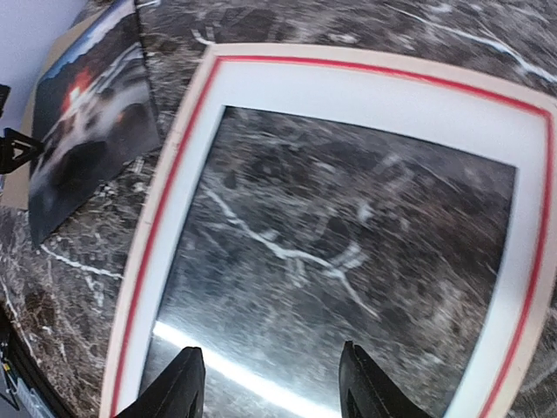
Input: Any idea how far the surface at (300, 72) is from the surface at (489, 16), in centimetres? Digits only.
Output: 20.5
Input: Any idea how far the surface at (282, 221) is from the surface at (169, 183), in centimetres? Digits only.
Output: 11.5
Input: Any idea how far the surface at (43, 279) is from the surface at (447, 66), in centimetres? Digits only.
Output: 54.5
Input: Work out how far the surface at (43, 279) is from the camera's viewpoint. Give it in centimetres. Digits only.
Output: 33.9
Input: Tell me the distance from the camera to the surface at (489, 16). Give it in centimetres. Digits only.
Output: 19.3
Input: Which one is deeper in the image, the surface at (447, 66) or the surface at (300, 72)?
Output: surface at (300, 72)
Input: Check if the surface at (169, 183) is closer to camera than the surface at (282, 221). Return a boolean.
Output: False
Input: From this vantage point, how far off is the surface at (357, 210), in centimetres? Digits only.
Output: 21.2
